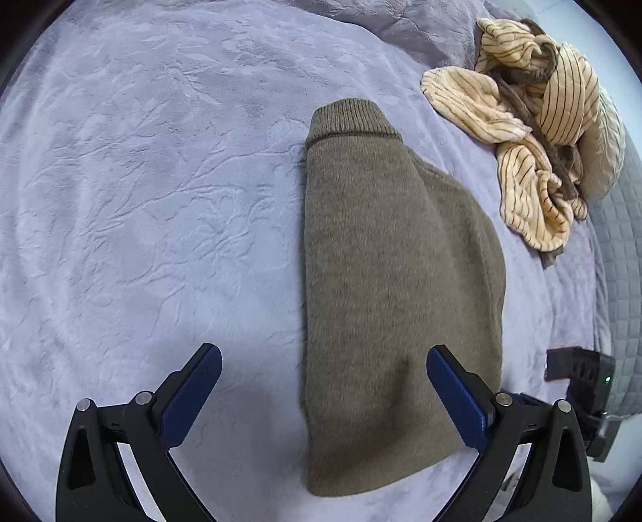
Question: Need depth of the olive-brown knit sweater at <397, 289> from the camera. A rough figure will do. Say it as you would aloud.
Answer: thirteen centimetres

Question: ok so the lavender bedspread at <160, 193> and the spot at <456, 299>, which one is further away from the camera in this shot
Answer: the spot at <456, 299>

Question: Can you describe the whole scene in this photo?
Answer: A folded olive-brown knit garment lies on a pale lavender, plush-looking cover. A crumpled cream cloth with dark stripes sits at the upper right, near a quilted grey surface. Black gripper jaws with dark blue pads reach in from the bottom edge.

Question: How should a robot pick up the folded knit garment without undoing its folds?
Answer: Support it from underneath and lift gently.

Question: I want to know how far the spot at <438, 297> is from the camera. A rough figure will do. Say it as you would aloud.
Answer: fourteen centimetres

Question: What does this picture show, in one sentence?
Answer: Two black gripper jaws with blue pads are positioned near a folded brownish knit garment on a soft lavender cover, with a striped cloth bunched up nearby.

